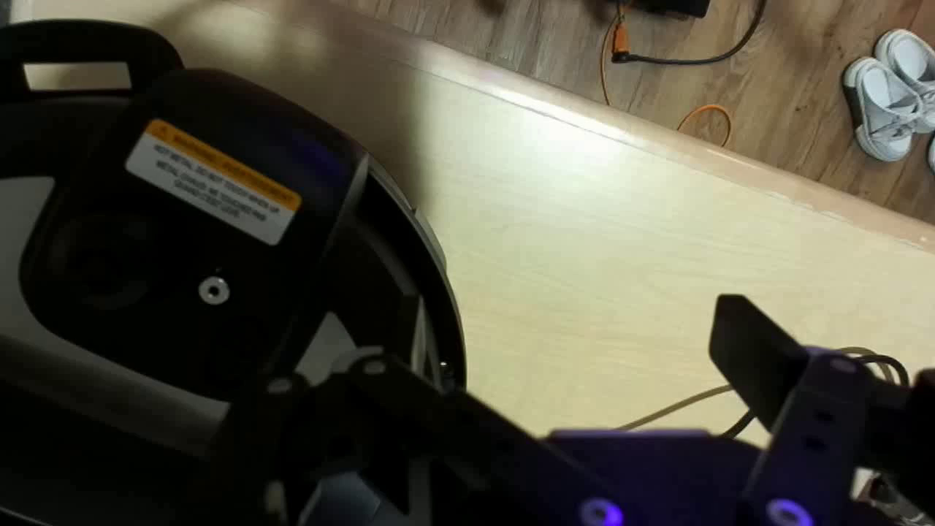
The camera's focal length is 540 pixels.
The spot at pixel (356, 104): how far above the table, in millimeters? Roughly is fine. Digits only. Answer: 0
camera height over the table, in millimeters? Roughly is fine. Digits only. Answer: 461
